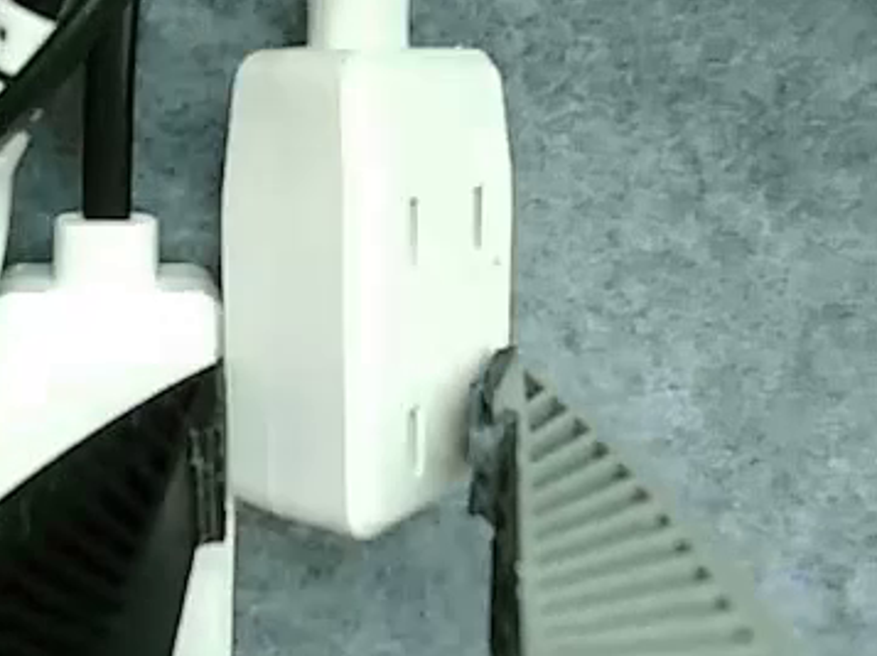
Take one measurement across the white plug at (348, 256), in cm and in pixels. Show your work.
Real size ≈ 3.2 cm
Opposite edges: (224, 256), (509, 256)
Size in the image = 509 - 224 = 285 px
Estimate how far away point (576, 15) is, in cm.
12.7
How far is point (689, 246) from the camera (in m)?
0.14
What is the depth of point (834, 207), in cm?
13.4
